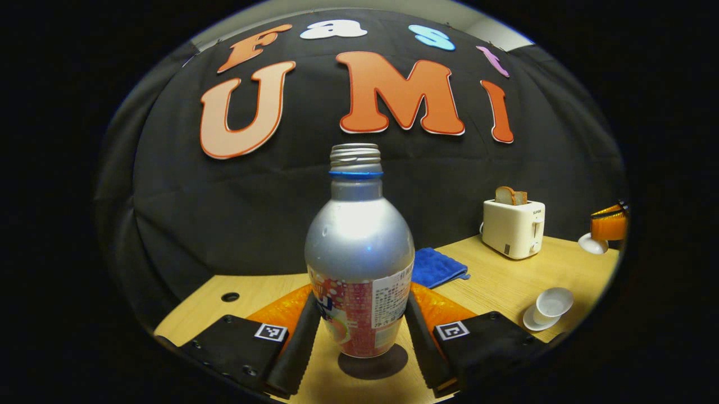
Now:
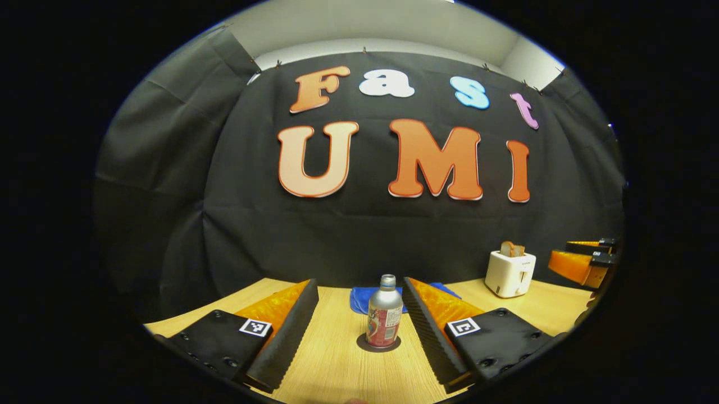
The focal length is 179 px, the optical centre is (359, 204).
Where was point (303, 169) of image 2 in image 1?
[227, 124]
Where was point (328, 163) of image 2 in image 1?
[257, 109]
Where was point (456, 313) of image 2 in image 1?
on the gripper
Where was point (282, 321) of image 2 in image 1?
on the gripper
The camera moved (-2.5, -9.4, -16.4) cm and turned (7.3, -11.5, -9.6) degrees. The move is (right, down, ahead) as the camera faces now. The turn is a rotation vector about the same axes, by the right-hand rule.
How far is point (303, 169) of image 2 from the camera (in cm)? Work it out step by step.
In image 1: (227, 124)
Lens distortion: too large to triangulate
Depth by eye ~ 54.9 cm
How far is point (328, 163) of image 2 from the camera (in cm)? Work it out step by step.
In image 1: (257, 109)
Lens distortion: too large to triangulate
Depth by eye ~ 54.6 cm
